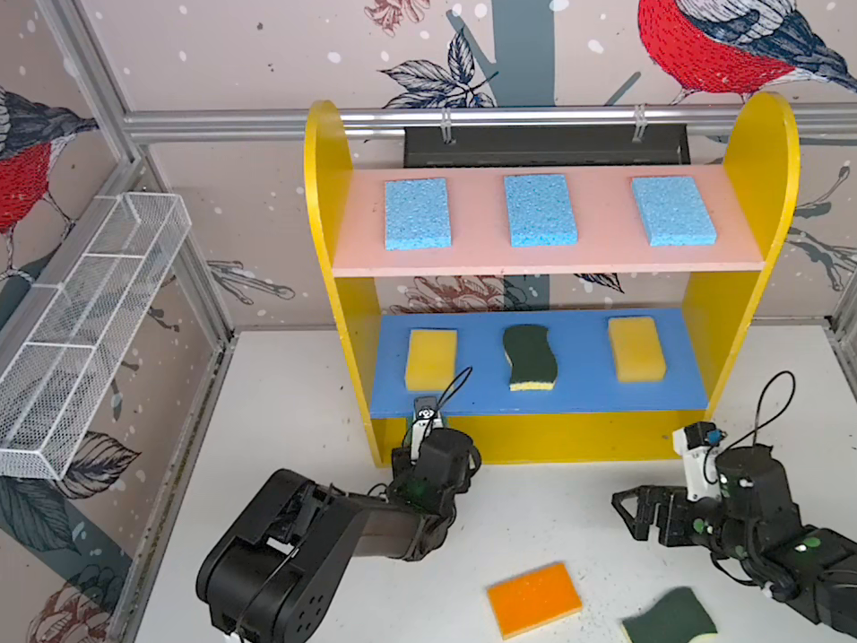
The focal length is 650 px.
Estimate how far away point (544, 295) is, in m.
1.233
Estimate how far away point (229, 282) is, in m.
1.199
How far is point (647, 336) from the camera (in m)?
0.996
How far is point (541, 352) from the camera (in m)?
0.978
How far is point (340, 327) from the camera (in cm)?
79.9
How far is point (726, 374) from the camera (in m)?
0.886
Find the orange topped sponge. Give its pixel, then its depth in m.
(523, 603), 0.880 m
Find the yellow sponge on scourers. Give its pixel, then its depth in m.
(638, 351), 0.975 m
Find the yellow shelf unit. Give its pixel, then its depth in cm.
(502, 386), 95.4 cm
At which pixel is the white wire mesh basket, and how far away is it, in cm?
(118, 279), 86.9 cm
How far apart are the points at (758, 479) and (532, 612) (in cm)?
38.2
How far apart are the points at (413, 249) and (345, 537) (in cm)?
35.5
